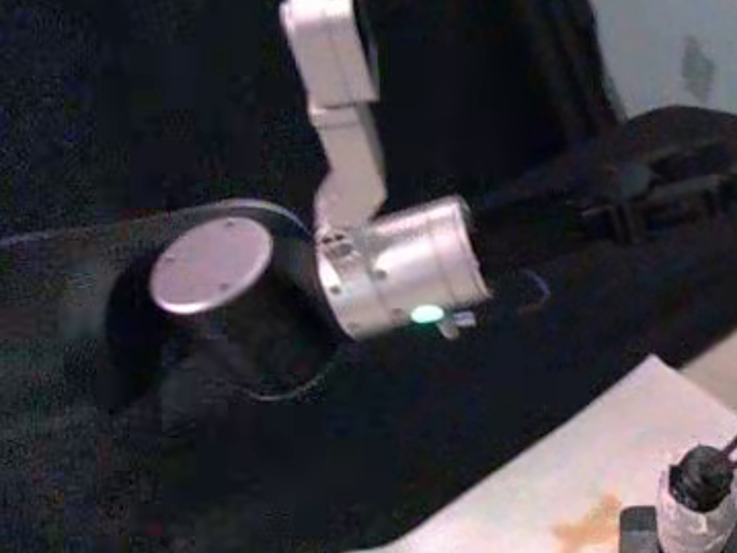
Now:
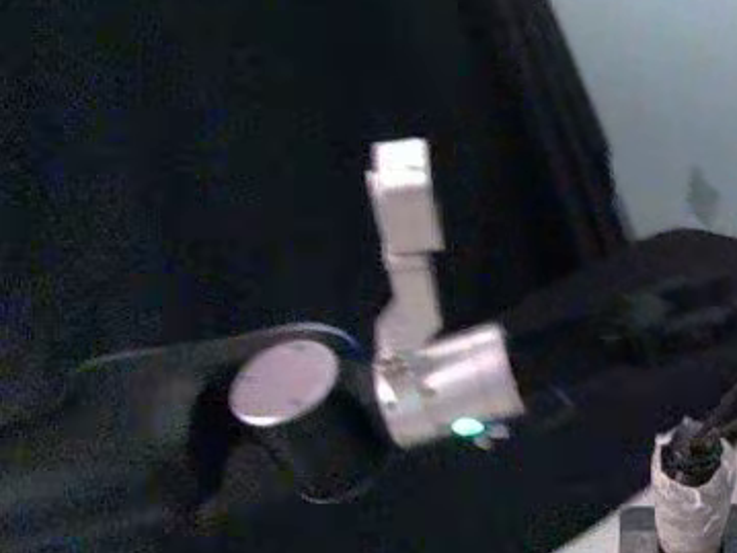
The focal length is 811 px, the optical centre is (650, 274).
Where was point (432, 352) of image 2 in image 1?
[381, 228]
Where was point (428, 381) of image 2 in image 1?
[377, 261]
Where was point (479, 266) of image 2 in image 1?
[458, 147]
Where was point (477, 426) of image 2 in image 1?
[438, 313]
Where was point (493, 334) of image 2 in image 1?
[451, 208]
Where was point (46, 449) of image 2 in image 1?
out of view
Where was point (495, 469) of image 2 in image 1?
[468, 356]
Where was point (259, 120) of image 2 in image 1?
out of view
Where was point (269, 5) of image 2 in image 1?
out of view
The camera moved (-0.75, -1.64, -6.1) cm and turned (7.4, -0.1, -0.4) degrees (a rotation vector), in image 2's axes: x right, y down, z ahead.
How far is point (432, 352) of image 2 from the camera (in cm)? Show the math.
Same point in image 1: (381, 228)
Lens distortion: small
Corrected for the turn = (381, 228) rotated by (-7.4, 0.1, 0.4) degrees = (382, 331)
Disparity in x = 382 − 432 = -50 px
Pixels from centre = 382 − 650 = -268 px
Depth = (focal length × move right − pixels from centre × move ahead) / disparity = (811 × (-0.75) − (-268) × (-6.1)) / (-50) = (-608.25 − 1634.8) / (-50) = -2243.05 / (-50) = 44.9 cm
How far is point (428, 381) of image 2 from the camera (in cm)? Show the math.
Same point in image 1: (377, 261)
Lens distortion: small
Corrected for the turn = (377, 261) rotated by (-7.4, 0.1, 0.4) degrees = (377, 364)
Disparity in x = 377 − 428 = -51 px
Pixels from centre = 377 − 650 = -273 px
Depth = (focal length × move right − pixels from centre × move ahead) / disparity = (811 × (-0.75) − (-273) × (-6.1)) / (-51) = (-608.25 − 1665.3) / (-51) = -2273.55 / (-51) = 44.6 cm
